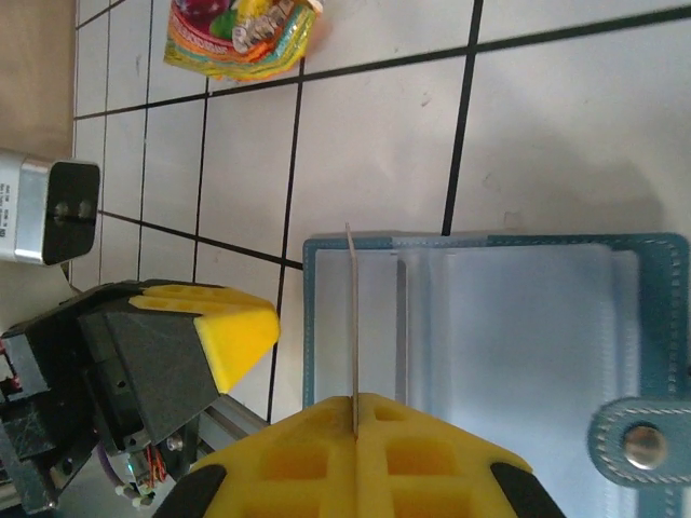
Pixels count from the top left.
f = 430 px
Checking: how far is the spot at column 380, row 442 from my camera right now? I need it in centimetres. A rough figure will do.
Its depth is about 7 cm.

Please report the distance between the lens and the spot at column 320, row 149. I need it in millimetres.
About 220 mm from the camera.

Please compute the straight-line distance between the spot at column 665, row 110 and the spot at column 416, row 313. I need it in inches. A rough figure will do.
4 in or so.

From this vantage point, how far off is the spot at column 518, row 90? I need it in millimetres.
I'd estimate 150 mm.

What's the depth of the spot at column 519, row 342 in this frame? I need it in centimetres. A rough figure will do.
I'd estimate 14 cm.

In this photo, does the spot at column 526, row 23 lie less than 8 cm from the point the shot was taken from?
no

